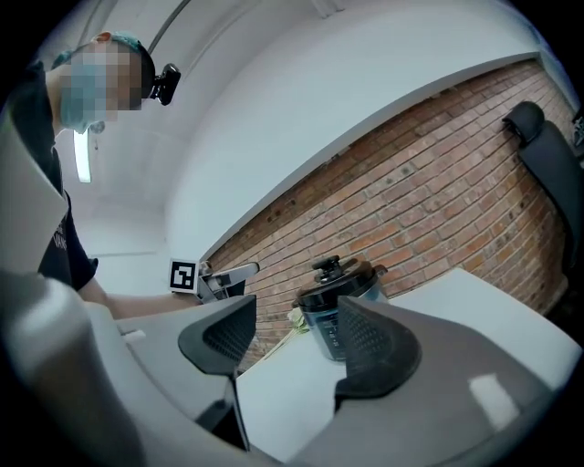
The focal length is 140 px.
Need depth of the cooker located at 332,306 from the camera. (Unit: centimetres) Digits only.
30.0
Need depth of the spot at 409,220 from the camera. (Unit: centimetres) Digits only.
46.1
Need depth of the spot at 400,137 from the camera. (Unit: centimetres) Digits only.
45.3
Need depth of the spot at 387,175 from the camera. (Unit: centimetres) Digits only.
50.1
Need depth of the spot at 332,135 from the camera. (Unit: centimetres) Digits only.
48.2
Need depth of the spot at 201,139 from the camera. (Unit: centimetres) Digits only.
110.8
